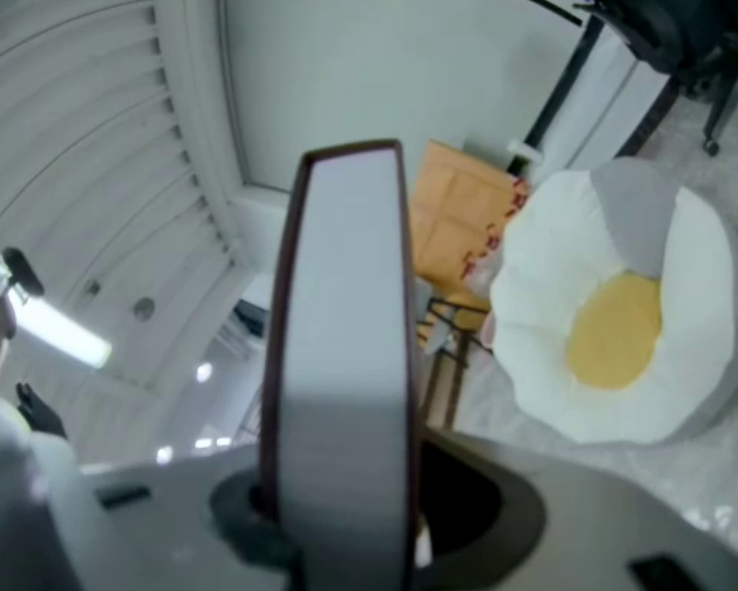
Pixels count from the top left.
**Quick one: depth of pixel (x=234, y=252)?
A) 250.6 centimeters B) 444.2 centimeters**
A

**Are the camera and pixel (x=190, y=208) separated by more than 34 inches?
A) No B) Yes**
B

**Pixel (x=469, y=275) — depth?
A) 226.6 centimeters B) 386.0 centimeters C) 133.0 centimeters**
C

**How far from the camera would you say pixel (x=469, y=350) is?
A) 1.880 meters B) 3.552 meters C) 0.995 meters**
A

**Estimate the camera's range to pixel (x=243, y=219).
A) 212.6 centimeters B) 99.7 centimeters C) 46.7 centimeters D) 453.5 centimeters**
A

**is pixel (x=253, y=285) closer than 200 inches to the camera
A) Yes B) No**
A

